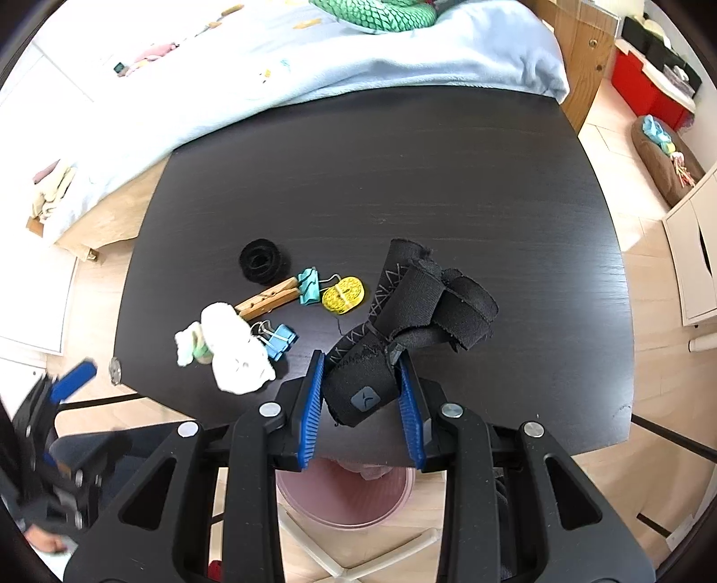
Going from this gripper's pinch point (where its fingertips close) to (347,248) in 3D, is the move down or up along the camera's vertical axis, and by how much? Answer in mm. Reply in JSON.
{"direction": "up", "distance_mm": 70}

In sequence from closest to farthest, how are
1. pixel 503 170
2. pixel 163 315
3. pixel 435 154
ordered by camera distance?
pixel 503 170 < pixel 435 154 < pixel 163 315

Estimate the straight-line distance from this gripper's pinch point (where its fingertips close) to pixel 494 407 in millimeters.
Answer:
109

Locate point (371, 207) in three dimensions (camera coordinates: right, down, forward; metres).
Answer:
(0.011, -0.071, 0.227)

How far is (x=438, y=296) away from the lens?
97 mm

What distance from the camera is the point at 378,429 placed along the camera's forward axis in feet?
0.581

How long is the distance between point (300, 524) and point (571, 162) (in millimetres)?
846

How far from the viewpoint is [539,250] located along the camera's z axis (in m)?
0.184

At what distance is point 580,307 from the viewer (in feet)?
0.537

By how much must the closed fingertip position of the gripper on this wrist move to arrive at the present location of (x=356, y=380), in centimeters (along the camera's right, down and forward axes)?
(-0.2, -0.2, -2.7)

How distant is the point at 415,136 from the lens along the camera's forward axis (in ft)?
0.787

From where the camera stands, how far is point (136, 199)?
0.483 meters

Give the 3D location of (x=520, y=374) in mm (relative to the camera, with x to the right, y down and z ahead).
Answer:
(115, 59, 164)

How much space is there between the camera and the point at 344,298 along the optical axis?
0.642 ft

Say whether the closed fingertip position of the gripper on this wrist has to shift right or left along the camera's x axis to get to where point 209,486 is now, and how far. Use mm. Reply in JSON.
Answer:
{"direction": "left", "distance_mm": 44}

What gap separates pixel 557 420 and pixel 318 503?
15.22 inches

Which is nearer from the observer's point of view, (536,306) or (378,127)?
(536,306)

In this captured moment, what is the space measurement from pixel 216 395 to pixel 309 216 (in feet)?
0.600

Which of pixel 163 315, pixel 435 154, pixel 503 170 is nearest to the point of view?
pixel 503 170

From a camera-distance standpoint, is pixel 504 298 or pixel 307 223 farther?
pixel 307 223

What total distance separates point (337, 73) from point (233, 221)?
0.218 meters

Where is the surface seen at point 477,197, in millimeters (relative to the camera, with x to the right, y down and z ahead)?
(100, -79, 208)

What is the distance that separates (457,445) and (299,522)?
0.703 metres

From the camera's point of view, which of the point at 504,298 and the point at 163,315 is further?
the point at 163,315

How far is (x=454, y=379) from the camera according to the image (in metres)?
0.175

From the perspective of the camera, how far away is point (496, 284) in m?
0.186

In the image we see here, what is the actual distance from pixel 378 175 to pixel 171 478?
25.2cm
